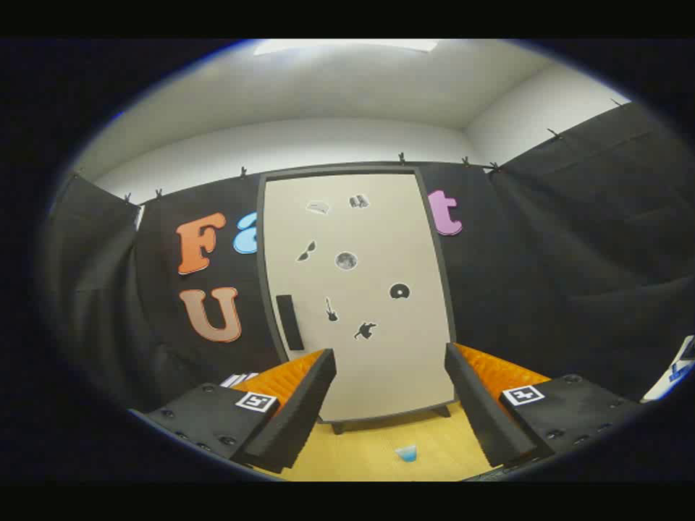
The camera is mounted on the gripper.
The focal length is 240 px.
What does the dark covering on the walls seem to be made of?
It seems to be made of black fabric held up with clips.

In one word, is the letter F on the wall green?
No, orange.

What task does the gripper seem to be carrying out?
It seems to be approaching the pale cabinet, perhaps to open its door by the handle.

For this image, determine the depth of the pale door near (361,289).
Roughly 46.5cm from the viewpoint.

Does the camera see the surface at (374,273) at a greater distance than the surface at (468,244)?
No

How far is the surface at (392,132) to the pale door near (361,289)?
Best guess: 229.7cm.

